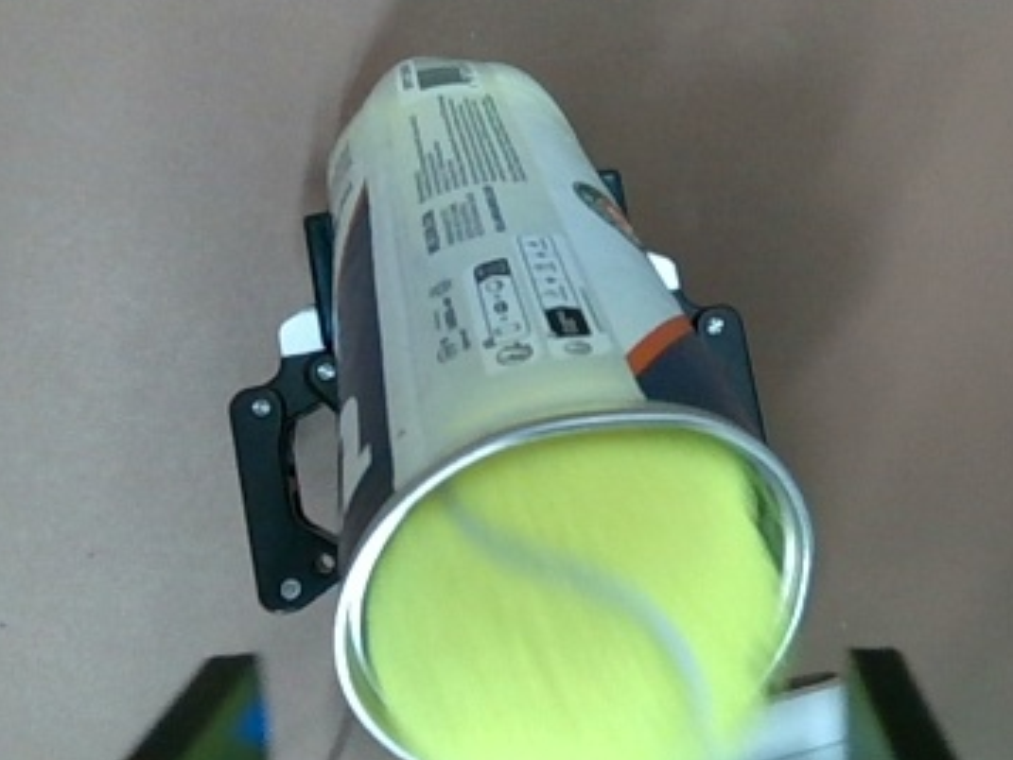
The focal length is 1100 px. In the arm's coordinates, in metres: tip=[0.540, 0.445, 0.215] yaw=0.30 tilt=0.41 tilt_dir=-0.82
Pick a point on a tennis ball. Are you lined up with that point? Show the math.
Tennis ball: pixel (574, 630)
Spot straight below the gripper: (555, 678)
Offset right in the image ≈ 0.002 m
Offset up in the image ≈ 0.014 m
Image right, in the arm's axes = (cos(yaw), sin(yaw)) = (cos(0.30), sin(0.30)) = (0.955, 0.296)
Image up, in the arm's axes = (-sin(yaw), cos(yaw)) = (-0.296, 0.955)
Move = offset right × image right + offset up × image up = 0.002 × (0.955, 0.296) + 0.014 × (-0.296, 0.955) = (-0.002, 0.014) m
Target = tip + move = (0.540, 0.445) + (-0.002, 0.014) = (0.538, 0.459) m
Length of the move = √((-0.002)² + 0.014²) = 0.014 m
Lined up (within 0.02 m)? 0.014 < 0.02, so yes
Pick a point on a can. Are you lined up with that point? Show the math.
Can: pixel (503, 316)
Spot straight below the gripper: (555, 678)
Offset right in the image ≈ -0.002 m
Offset up in the image ≈ 0.042 m
Image right, in the arm's axes = (cos(yaw), sin(yaw)) = (cos(0.30), sin(0.30)) = (0.955, 0.296)
Image up, in the arm's axes = (-sin(yaw), cos(yaw)) = (-0.296, 0.955)
Move = offset right × image right + offset up × image up = -0.002 × (0.955, 0.296) + 0.042 × (-0.296, 0.955) = (-0.014, 0.040) m
Target = tip + move = (0.540, 0.445) + (-0.014, 0.040) = (0.526, 0.485) m
Length of the move = √((-0.014)² + 0.040²) = 0.042 m
Lined up (within 0.02 m)? 0.042 ≥ 0.02, so no
